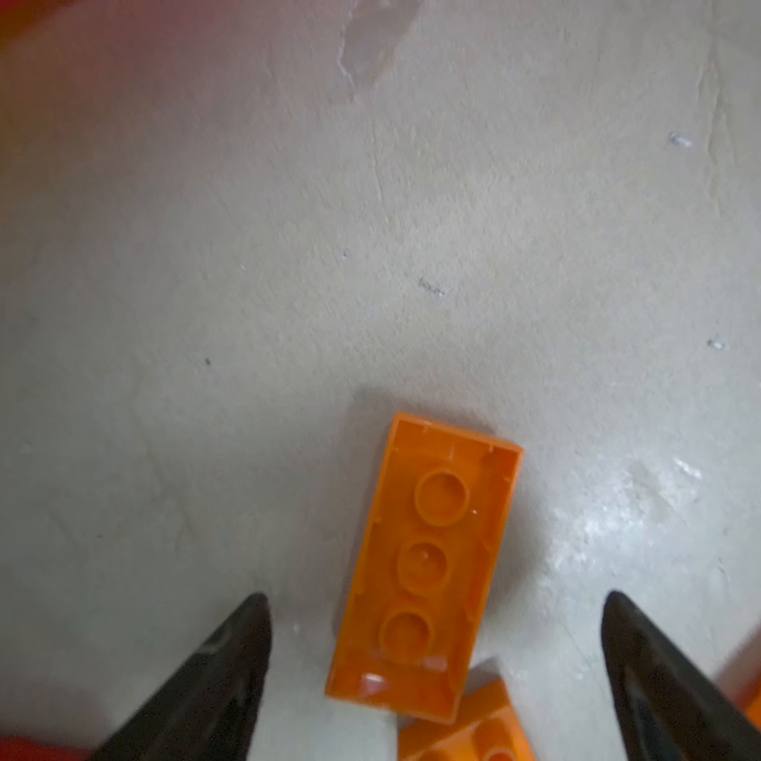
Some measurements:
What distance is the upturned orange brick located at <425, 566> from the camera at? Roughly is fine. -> I'd estimate 0.10 m.
